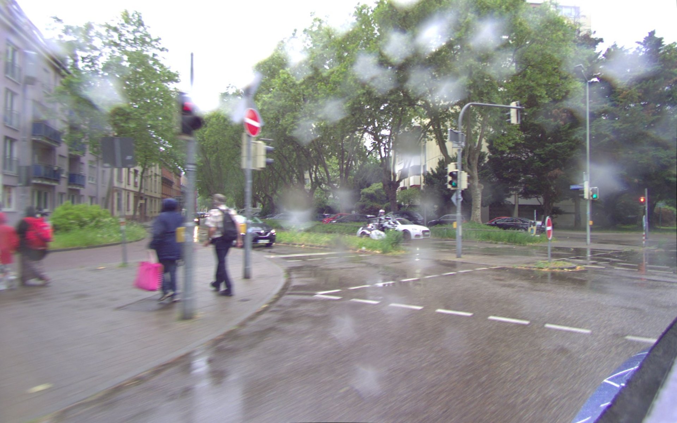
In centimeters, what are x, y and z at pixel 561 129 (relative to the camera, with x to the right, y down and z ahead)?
(1946, -645, 2999)

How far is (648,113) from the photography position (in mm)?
27416

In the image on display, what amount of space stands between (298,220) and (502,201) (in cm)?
2299

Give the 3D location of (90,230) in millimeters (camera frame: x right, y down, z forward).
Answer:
(-11561, 1051, 16614)

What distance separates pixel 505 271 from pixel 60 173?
30336mm

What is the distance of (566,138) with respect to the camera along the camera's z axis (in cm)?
3054

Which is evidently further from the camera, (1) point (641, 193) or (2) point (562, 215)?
(2) point (562, 215)

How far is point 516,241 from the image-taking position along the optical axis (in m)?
18.8

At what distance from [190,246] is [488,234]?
18.1 meters

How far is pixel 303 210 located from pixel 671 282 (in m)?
30.2

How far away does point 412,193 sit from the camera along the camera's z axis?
46.8 m

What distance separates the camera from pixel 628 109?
29.1m

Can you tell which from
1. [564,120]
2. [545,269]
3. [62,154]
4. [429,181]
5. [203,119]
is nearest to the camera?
[203,119]

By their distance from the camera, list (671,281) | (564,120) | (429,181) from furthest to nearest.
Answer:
(429,181), (564,120), (671,281)

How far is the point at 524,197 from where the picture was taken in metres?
43.7

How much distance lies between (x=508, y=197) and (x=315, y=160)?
79.9ft

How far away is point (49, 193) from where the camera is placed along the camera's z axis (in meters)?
25.9

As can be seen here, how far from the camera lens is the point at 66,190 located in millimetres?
28285

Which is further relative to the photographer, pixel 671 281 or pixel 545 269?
pixel 545 269

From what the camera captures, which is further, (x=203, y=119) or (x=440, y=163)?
(x=440, y=163)

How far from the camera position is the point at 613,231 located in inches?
1156

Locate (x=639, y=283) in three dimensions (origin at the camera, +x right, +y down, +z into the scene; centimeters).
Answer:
(618, 148, 707)

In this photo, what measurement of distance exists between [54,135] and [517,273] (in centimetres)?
3027
